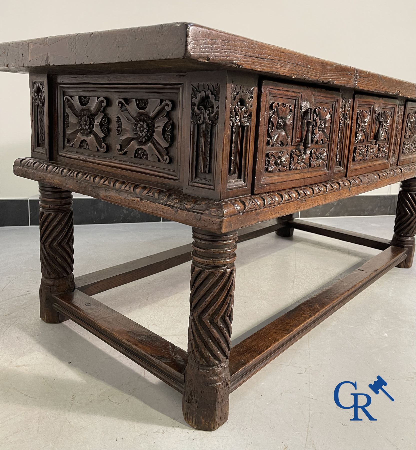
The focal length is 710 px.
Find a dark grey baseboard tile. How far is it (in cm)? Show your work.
Location: (96, 213)
Edges: (29, 209), (159, 217)
Size in the image = √((159 - 29)² + (217 - 209)²) = 130 px
True size ≈ 55.1 cm
Depth = focal length × true size / size in the image = 710 × 55.1 / 130 = 300.9 cm
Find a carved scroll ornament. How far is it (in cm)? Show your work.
Location: (144, 129)
Edges: (135, 99), (155, 161)
Size in the image = √((155 - 135)² + (161 - 99)²) = 65 px
True size ≈ 13.9 cm
Depth = focal length × true size / size in the image = 710 × 13.9 / 65 = 151.8 cm
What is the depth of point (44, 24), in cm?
272.5
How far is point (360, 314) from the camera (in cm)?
201.9
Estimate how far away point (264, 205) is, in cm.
144.9
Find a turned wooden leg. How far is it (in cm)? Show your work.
Location: (209, 330)
Edges: (205, 429), (213, 233)
Size in the image = √((213 - 205)² + (429 - 233)²) = 196 px
True size ≈ 40.5 cm
Depth = focal length × true size / size in the image = 710 × 40.5 / 196 = 146.7 cm
